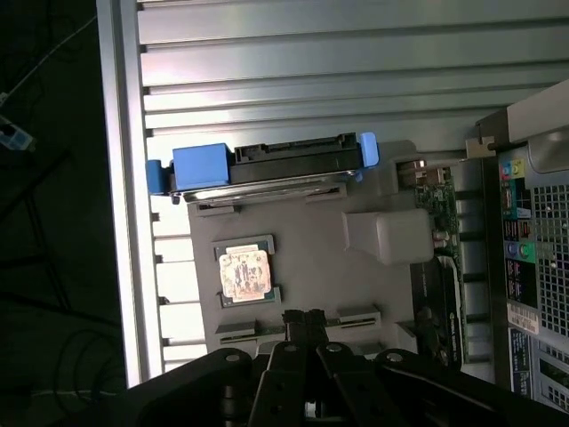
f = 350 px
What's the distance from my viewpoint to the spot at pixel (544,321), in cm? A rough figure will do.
27 cm
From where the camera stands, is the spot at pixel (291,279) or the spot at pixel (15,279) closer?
the spot at pixel (291,279)
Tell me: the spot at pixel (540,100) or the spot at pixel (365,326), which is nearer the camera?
the spot at pixel (540,100)
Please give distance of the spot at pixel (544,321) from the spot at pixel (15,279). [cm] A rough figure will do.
138 cm
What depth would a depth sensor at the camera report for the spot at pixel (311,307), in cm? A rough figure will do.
32 cm
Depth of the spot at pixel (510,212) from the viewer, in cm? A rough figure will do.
30 cm
